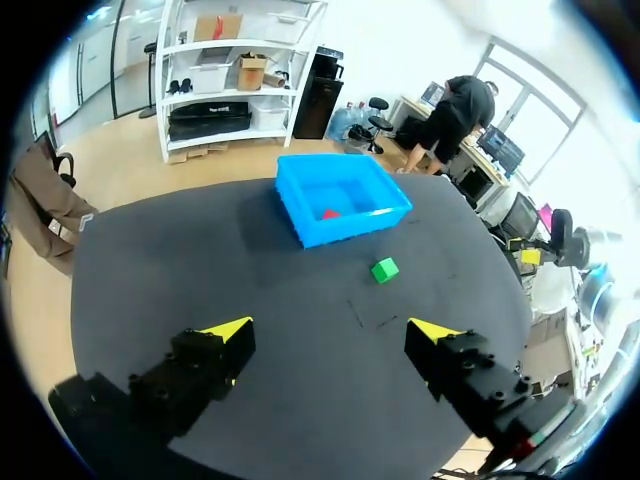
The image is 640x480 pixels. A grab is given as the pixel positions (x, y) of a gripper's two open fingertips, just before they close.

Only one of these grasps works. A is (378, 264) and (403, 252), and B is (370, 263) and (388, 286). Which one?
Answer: B

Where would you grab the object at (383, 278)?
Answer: [[382, 259], [382, 288]]

